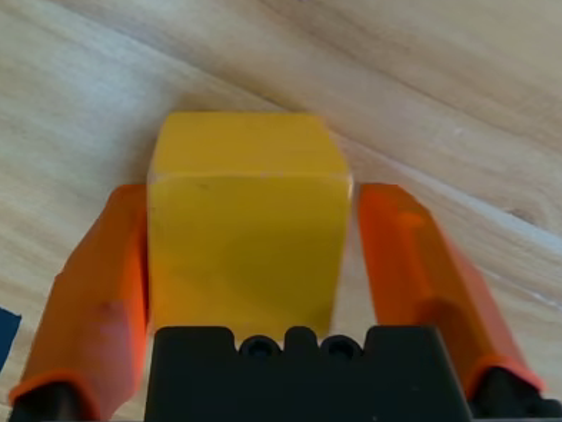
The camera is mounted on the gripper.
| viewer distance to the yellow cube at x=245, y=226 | 112 millimeters |
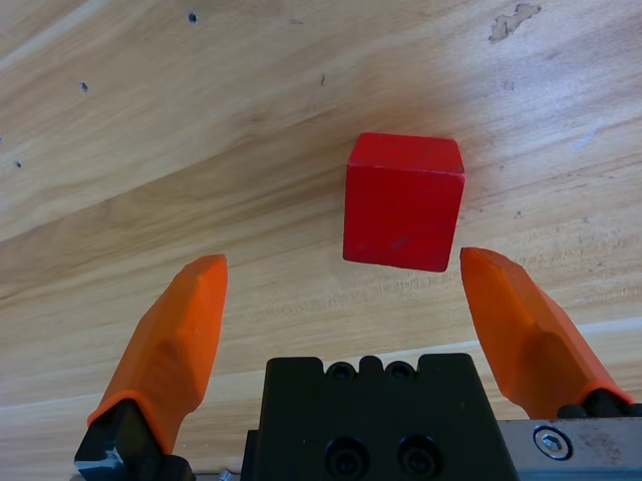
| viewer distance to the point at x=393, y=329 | 221 millimeters |
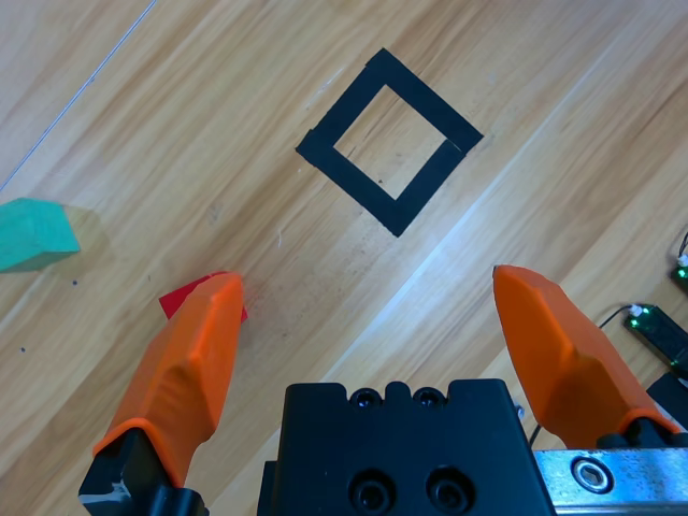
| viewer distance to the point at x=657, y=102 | 321 millimeters |
